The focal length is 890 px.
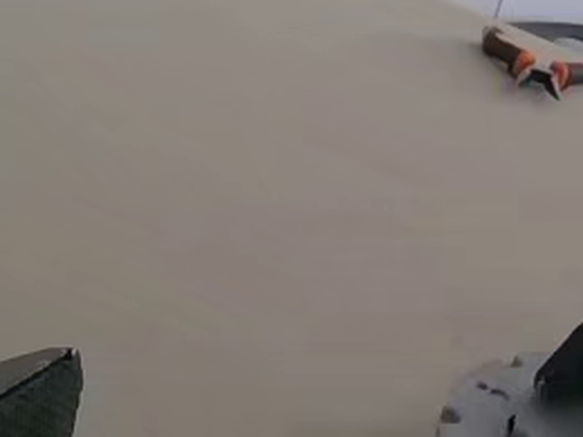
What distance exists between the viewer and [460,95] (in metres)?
0.579

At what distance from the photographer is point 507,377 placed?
229mm

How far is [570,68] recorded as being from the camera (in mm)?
643

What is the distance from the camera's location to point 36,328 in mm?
265

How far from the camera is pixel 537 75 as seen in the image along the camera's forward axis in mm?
612

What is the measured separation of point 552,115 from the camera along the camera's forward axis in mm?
577
